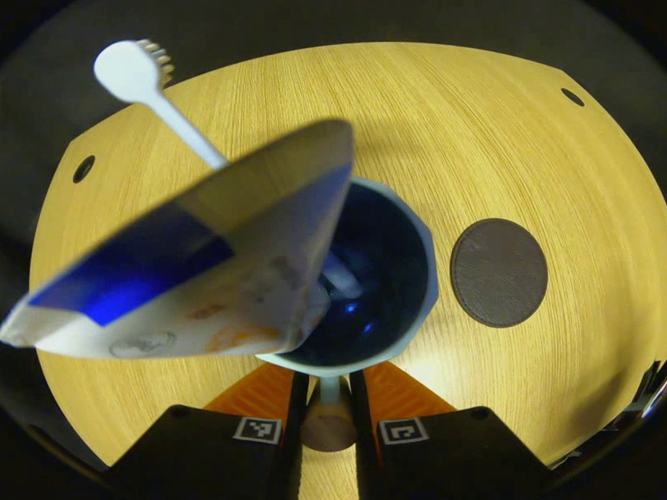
**For this image, is the camera closer to the spot at (276,395) or not, when compared with the spot at (122,199)?**
yes

**For this image, is the camera closer to the spot at (532,188) or not, when compared with the spot at (168,141)?**
yes

**Between the spot at (532,188) and the spot at (276,395), how far is it?**
39.2 cm

